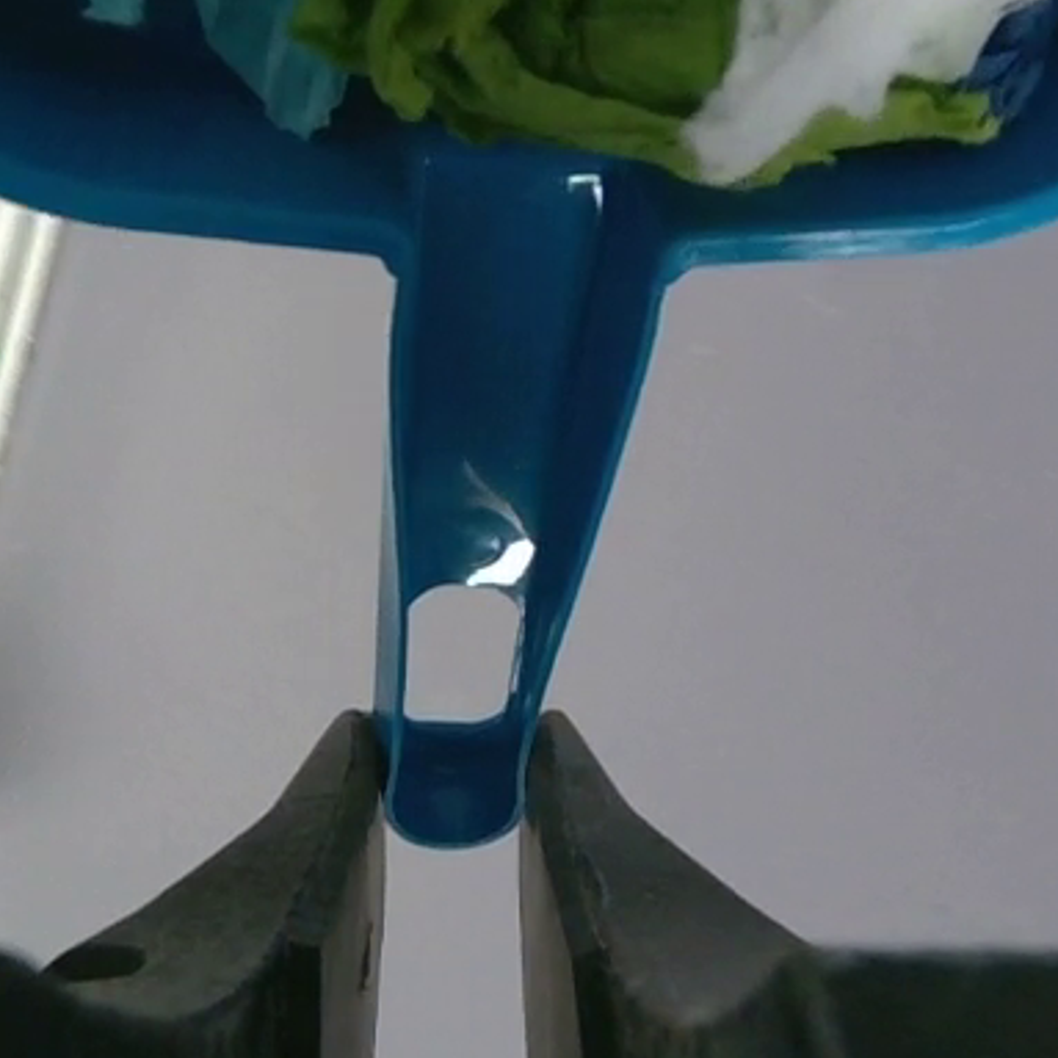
1. Which way along the image's horizontal axis does the dustpan handle at 531,269 need to go to meet the blue dustpan at 78,114? Reply with left or right.
left
2. Is the dustpan handle at 531,269 under 3 cm across?
Yep.
